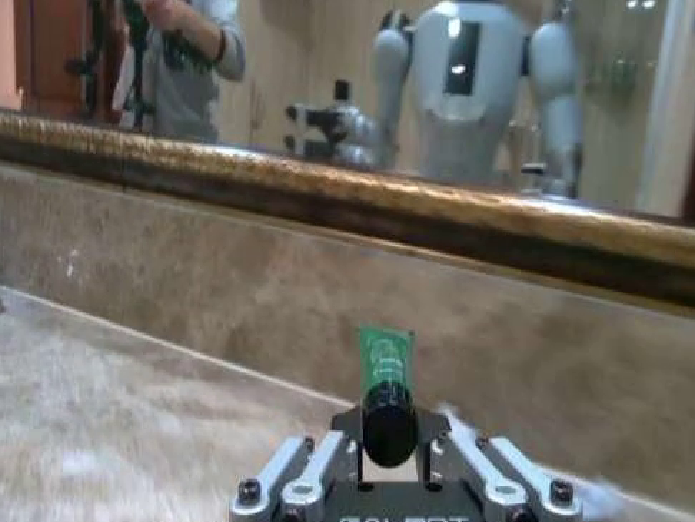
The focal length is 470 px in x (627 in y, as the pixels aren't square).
Query: Guess how far the spot at pixel (x=349, y=316) is from the lens.
1) 2.10 m
2) 0.77 m
3) 0.46 m
4) 1.27 m
Result: 3) 0.46 m
Query: Would you say the spot at pixel (x=349, y=383) or the spot at pixel (x=309, y=47) is farther from the camera?
1) the spot at pixel (x=309, y=47)
2) the spot at pixel (x=349, y=383)
Result: 1) the spot at pixel (x=309, y=47)
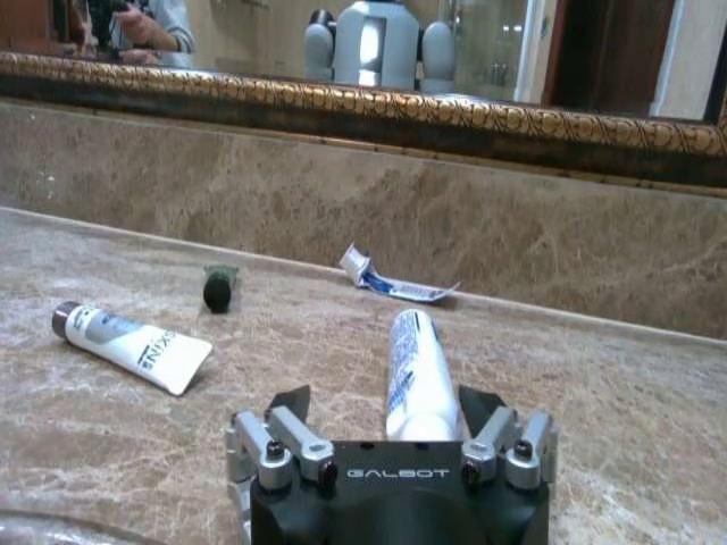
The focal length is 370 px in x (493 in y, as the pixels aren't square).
Query: Guess how far the white-and-blue tube at (x=417, y=368) is from the lens.
1) 0.95 m
2) 0.21 m
3) 0.44 m
Result: 2) 0.21 m
Query: Would you say the spot at pixel (x=124, y=412) or the spot at pixel (x=653, y=301) is farther from the camera?
1) the spot at pixel (x=124, y=412)
2) the spot at pixel (x=653, y=301)
Result: 2) the spot at pixel (x=653, y=301)
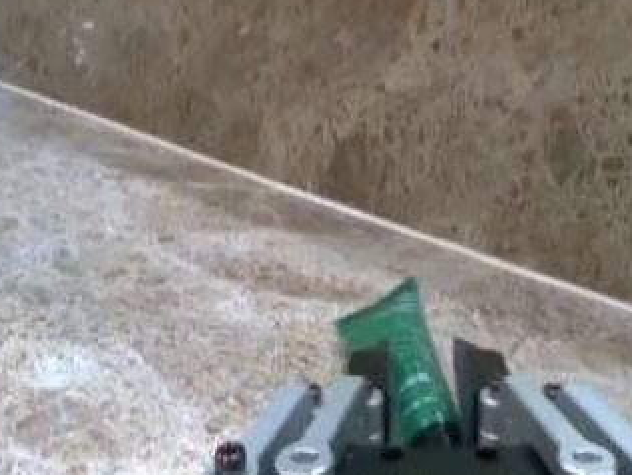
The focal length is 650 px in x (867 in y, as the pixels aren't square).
Query: Guess how far the spot at pixel (x=74, y=212) is from the lens.
1) 0.53 m
2) 0.37 m
3) 0.74 m
Result: 2) 0.37 m
Query: Would you say the spot at pixel (x=18, y=210) or the spot at pixel (x=591, y=228) is farther from the camera?
1) the spot at pixel (x=591, y=228)
2) the spot at pixel (x=18, y=210)
Result: 2) the spot at pixel (x=18, y=210)
